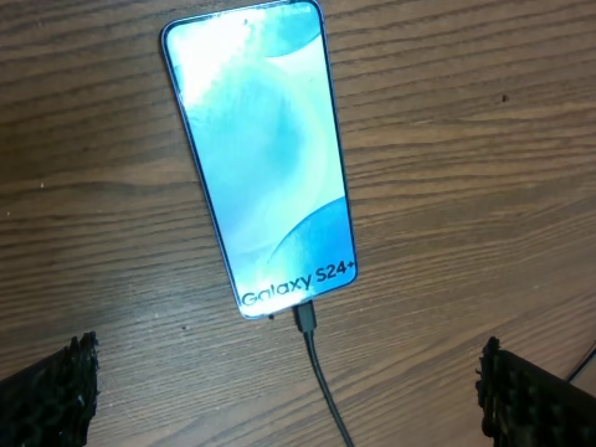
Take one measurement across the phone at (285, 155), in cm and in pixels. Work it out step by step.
Actual span ≈ 7.4 cm
Opposite edges: (198, 172), (339, 146)
Span in the image = sqrt((339 - 198)^2 + (172 - 146)^2) = 143 px
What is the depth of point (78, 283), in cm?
20.3
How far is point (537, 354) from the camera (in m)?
0.349
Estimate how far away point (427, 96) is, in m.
0.230
